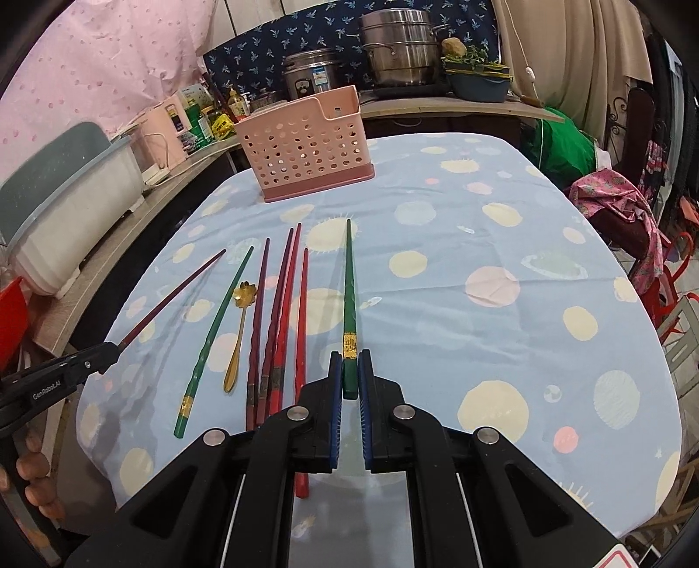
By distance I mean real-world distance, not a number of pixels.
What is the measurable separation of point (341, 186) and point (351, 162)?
1.58 inches

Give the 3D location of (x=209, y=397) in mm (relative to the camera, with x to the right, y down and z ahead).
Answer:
(-121, 88, 195)

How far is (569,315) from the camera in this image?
0.168 metres

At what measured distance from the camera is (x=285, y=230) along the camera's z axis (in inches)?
13.20

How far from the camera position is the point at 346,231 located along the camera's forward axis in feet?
0.989

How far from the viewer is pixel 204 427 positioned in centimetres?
17.7

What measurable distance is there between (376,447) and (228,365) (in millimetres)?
190

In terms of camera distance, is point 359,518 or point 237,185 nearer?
point 359,518

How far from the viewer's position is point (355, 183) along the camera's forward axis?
1.249 feet

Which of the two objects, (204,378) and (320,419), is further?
(204,378)

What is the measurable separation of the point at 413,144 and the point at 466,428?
1.637 feet

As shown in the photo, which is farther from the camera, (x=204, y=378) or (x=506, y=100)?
(x=506, y=100)

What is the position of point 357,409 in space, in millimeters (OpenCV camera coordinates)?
(4, 77, 169)

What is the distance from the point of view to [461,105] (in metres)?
0.617

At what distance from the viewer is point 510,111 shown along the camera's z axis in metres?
0.568

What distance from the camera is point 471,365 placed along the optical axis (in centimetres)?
16.9

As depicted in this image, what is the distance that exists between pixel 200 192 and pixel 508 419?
2.939 feet

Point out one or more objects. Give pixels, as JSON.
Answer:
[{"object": "green chopstick", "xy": [350, 284]}]
